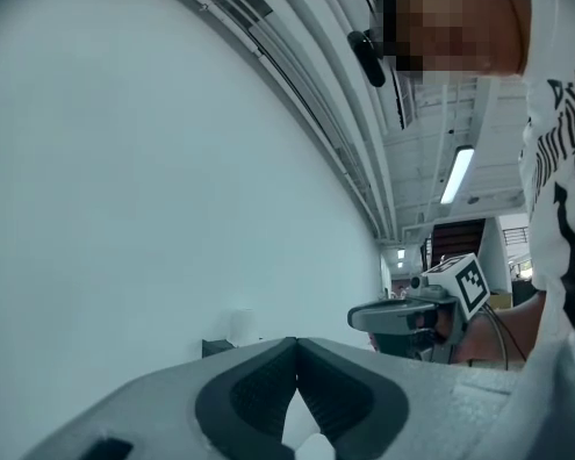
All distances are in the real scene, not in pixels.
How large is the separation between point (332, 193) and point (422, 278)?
157.2cm

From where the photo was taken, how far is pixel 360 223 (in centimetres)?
267.5

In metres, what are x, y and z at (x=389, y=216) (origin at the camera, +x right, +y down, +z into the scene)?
(1.893, -0.289, 2.990)

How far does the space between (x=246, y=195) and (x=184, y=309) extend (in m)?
0.475

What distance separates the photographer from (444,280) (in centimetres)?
16.6

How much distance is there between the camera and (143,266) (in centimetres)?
35.5

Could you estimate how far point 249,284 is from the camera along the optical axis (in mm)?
627

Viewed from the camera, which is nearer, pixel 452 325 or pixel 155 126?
pixel 452 325

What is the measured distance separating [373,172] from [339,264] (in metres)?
1.180

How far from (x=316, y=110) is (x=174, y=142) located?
125.4 cm

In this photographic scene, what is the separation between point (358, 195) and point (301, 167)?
135.5cm

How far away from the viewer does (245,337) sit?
1.512 ft

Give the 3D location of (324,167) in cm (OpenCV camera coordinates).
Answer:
(34.4, -59.3, 161.7)

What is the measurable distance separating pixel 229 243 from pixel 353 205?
2.192 metres

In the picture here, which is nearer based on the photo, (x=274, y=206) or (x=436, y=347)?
(x=436, y=347)

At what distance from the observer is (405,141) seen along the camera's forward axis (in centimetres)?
177.5

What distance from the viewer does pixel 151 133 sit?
1.358ft

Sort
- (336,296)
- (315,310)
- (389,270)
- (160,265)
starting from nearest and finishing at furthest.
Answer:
(160,265) < (315,310) < (336,296) < (389,270)

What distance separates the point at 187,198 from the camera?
1.616 feet

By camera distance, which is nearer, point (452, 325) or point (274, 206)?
point (452, 325)

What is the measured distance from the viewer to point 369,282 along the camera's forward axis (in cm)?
273.5

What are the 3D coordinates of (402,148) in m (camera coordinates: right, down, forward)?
(1.407, -1.066, 1.884)

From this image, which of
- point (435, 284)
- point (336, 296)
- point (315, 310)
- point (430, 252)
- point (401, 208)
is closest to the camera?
point (435, 284)
